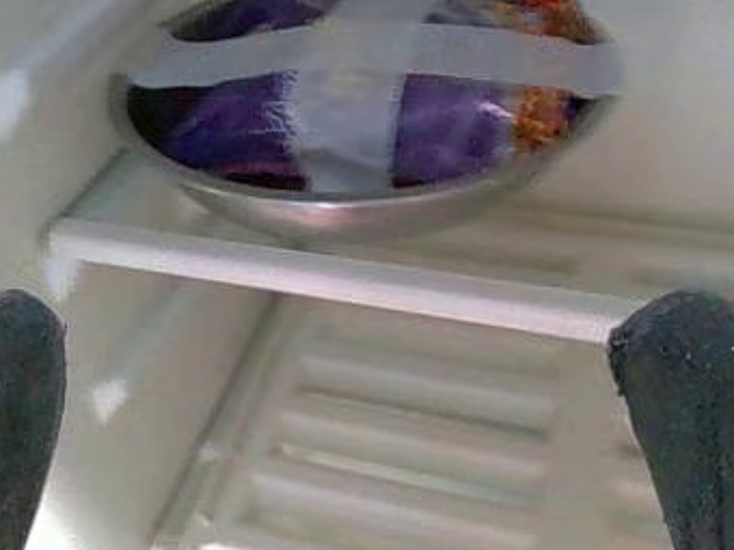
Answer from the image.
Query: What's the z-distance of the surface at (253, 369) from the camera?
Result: 428 mm.
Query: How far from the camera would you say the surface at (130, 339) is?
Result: 330 mm.
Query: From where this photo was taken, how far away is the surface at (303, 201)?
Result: 235 mm.
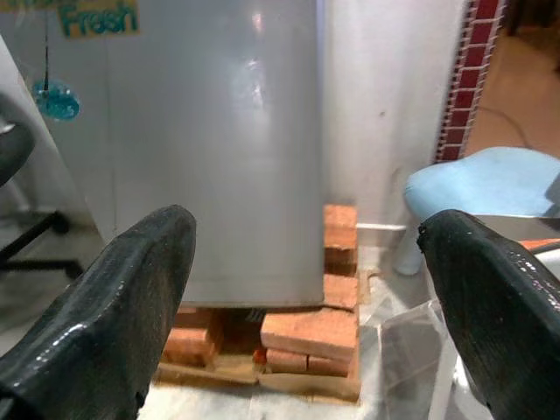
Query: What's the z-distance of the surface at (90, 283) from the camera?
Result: 63 mm.
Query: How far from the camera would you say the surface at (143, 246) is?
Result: 72 mm.
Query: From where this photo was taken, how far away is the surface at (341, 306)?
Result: 799 mm.
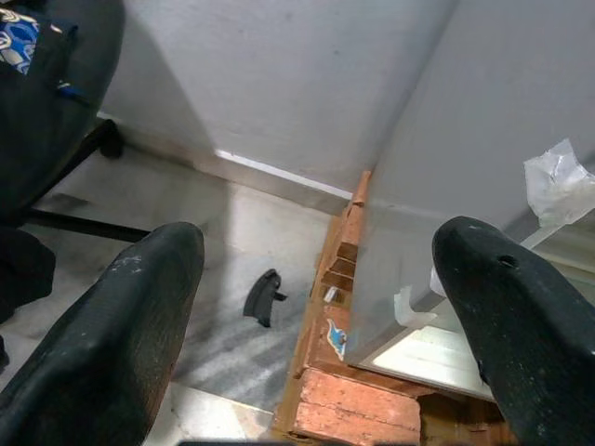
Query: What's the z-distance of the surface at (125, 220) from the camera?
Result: 855 mm.
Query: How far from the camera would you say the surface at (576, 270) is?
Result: 386 mm.
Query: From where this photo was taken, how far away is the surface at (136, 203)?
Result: 878 mm.
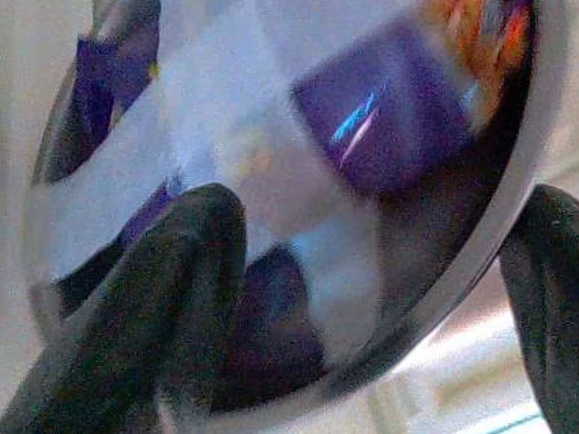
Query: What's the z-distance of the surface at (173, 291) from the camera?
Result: 68 mm.
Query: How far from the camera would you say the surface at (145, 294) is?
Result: 67 mm.
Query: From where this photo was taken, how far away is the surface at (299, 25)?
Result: 122 mm.
